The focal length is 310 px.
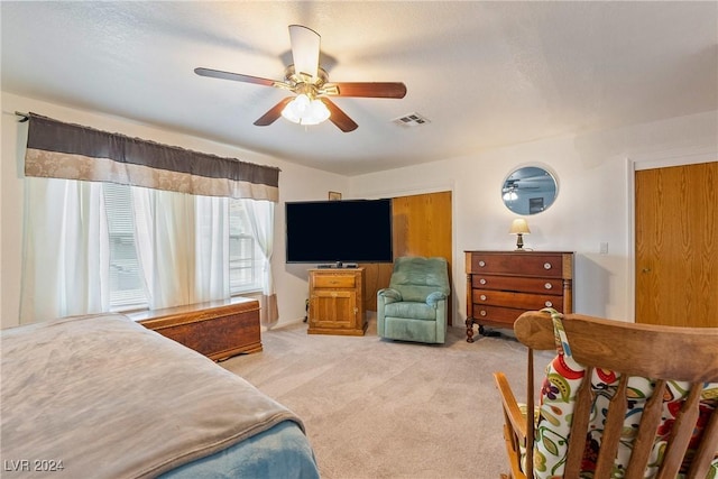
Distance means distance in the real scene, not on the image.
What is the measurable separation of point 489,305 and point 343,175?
3059mm

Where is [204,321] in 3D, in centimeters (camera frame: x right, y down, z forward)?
(-143, 76, 287)

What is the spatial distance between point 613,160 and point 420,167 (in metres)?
2.20

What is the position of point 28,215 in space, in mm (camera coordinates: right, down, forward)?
(-2514, -179, 2350)

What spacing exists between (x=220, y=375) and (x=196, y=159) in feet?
9.32

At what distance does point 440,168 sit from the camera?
14.1 feet

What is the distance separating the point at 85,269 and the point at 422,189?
12.7ft

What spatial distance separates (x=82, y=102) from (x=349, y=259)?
2.97m

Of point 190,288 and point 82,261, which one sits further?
point 190,288

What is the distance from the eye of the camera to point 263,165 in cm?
391

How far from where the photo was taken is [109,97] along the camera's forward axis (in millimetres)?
2402

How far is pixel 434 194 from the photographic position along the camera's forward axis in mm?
4418

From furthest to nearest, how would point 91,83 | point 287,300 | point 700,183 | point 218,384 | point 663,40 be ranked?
point 287,300 → point 700,183 → point 91,83 → point 663,40 → point 218,384

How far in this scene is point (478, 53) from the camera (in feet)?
6.16

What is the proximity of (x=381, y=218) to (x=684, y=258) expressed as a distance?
117 inches

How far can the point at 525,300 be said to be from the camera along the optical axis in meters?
3.19

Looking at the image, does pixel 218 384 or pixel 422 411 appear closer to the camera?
pixel 218 384

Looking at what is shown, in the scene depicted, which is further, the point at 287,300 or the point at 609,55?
the point at 287,300

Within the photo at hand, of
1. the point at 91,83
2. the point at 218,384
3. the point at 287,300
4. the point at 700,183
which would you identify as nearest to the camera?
the point at 218,384

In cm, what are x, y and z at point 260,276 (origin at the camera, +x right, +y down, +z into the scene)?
(-127, 48, 400)

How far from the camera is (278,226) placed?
4203 mm

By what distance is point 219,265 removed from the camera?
3484mm

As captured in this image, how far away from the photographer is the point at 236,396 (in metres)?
0.92
